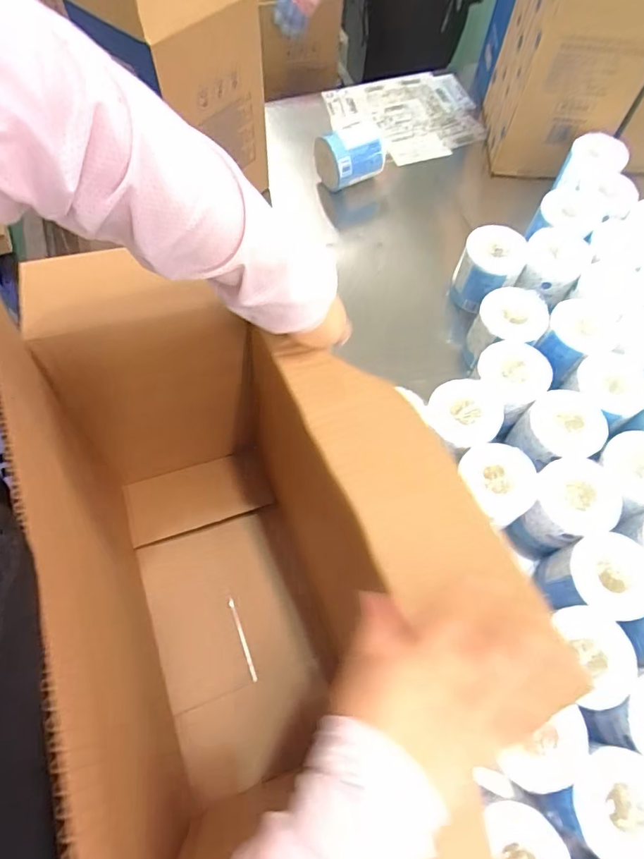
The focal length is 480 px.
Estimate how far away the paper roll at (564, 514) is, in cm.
64.3
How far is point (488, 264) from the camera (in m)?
0.76
